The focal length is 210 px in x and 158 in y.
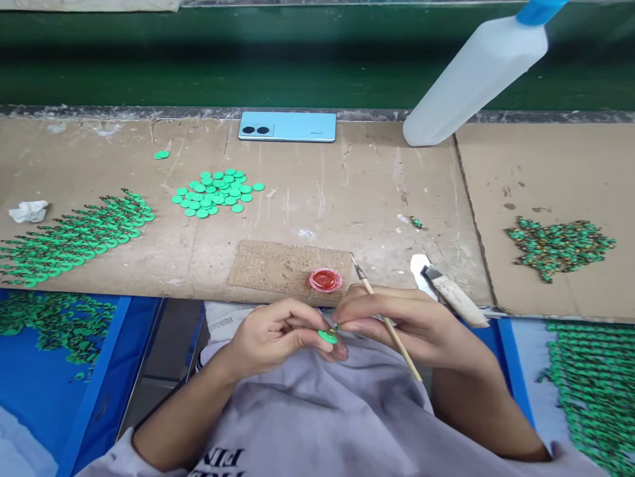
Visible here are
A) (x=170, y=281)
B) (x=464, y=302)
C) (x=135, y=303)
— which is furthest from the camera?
(x=135, y=303)

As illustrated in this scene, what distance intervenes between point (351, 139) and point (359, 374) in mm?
486

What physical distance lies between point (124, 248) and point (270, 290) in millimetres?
232

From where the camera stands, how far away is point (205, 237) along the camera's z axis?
28.4cm

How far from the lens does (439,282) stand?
1.037ft

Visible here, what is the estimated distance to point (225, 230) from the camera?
0.958 ft

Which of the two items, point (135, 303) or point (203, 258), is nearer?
point (203, 258)

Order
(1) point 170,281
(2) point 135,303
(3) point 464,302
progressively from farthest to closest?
1. (2) point 135,303
2. (3) point 464,302
3. (1) point 170,281

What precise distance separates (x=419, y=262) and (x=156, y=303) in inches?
21.11

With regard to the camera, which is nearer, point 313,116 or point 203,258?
point 203,258

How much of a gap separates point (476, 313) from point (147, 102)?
2.254ft

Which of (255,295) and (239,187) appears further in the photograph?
(239,187)

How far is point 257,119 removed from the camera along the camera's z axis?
0.344 m

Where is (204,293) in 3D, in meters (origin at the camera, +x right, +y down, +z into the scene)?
(-0.154, 0.099, 0.263)

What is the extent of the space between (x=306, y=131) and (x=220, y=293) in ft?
1.189

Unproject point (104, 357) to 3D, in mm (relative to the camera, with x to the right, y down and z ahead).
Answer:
(-370, 278, 299)

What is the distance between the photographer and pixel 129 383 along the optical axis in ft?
1.198

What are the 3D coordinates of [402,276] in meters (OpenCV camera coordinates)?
(0.112, 0.068, 0.319)

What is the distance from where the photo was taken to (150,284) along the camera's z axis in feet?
0.829

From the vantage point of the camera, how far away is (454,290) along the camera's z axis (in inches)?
12.39

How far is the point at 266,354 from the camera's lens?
18.3cm

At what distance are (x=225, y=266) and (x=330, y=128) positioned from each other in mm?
340

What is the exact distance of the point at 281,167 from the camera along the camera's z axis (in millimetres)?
336
